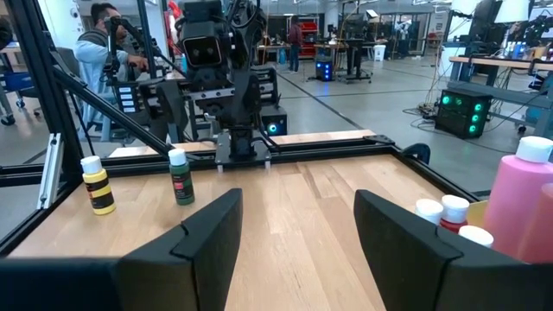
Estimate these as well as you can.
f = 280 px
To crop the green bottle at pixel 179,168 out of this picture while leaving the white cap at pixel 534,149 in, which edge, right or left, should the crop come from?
left

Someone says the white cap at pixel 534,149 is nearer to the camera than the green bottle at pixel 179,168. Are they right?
yes

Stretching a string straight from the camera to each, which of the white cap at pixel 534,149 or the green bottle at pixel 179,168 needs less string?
the white cap

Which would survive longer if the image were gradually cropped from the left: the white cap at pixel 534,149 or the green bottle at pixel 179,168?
the white cap

